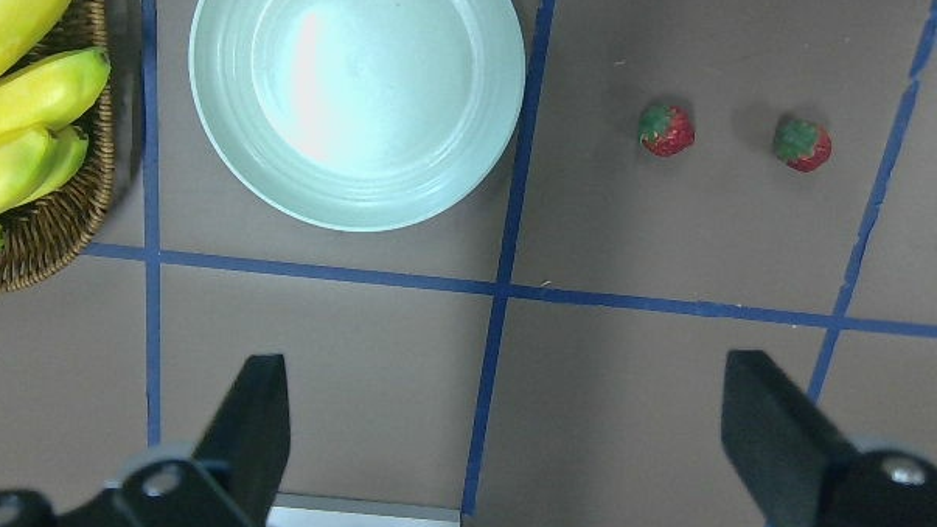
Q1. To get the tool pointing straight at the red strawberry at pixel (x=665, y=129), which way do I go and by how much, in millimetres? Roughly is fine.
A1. right 111mm, up 17mm

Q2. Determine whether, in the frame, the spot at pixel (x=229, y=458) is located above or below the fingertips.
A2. below

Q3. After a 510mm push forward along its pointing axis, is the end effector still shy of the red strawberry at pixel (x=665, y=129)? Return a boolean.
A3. false

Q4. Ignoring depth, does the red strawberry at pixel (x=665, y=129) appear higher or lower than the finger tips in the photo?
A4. higher

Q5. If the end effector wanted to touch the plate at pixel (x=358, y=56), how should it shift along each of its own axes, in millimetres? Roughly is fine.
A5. left 75mm, up 60mm, forward 300mm

